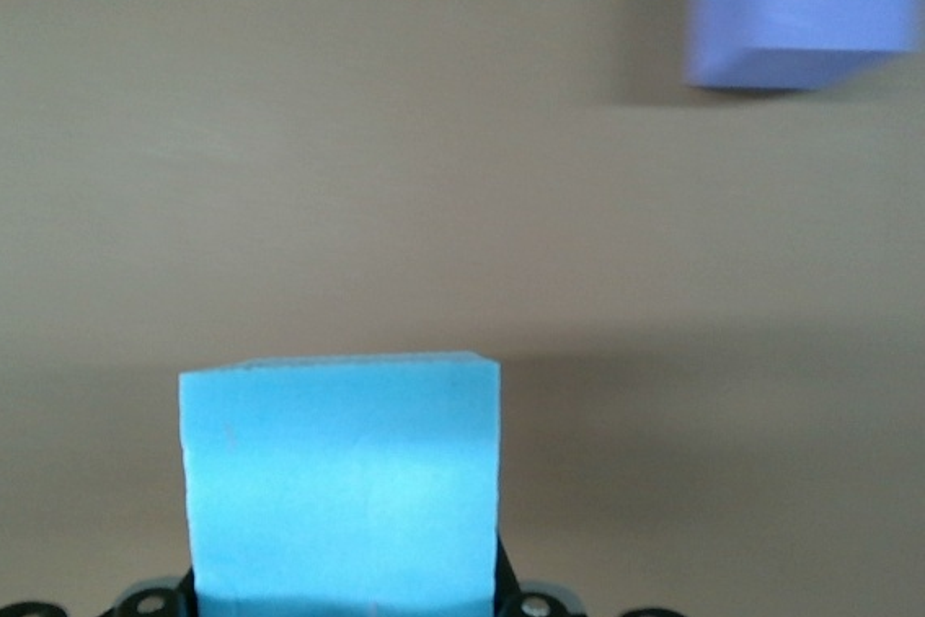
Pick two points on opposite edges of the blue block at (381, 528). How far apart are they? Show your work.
Actual size ≈ 5.3 cm
Endpoints: (189, 533), (494, 526)
Size in the image = √((494 − 189)² + (533 − 526)²) = 305 px
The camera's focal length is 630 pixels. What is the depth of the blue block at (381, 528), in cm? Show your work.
Depth = focal length × actual size ÷ size in the image = 630 × 5.3 ÷ 305 = 10.9 cm
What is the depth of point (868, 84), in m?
0.296
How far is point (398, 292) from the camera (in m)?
0.319
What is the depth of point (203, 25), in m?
0.310
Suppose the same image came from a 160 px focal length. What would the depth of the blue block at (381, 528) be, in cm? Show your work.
Depth = focal length × actual size ÷ size in the image = 160 × 5.3 ÷ 305 = 2.8 cm
